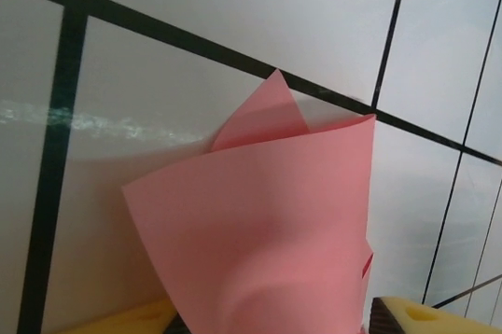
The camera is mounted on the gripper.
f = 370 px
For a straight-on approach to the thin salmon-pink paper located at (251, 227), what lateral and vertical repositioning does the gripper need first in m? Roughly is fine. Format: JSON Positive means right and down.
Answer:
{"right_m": -0.01, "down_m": -0.02}
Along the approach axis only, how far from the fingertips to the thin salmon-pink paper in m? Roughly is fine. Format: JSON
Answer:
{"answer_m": 0.01}
